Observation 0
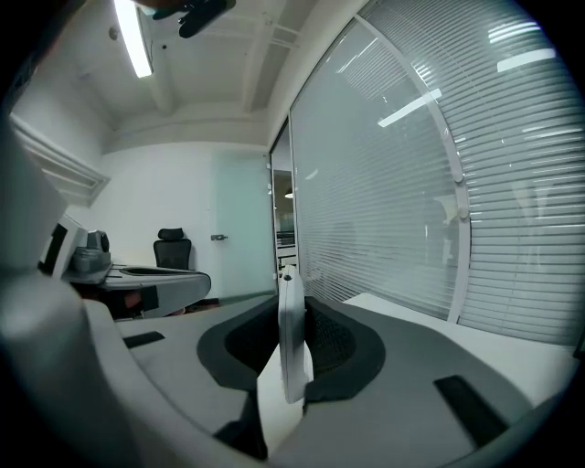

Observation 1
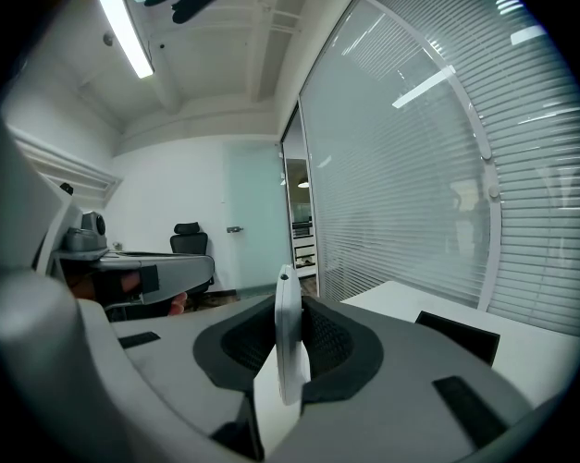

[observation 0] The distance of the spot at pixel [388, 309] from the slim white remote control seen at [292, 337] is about 51 centimetres.
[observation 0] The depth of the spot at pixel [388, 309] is 40 centimetres.
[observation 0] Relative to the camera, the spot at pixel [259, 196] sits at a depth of 199 centimetres.
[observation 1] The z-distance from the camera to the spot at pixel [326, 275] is 113 centimetres.
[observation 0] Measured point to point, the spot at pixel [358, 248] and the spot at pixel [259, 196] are 170 centimetres apart.
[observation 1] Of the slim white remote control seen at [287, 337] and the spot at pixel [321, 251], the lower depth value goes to the slim white remote control seen at [287, 337].
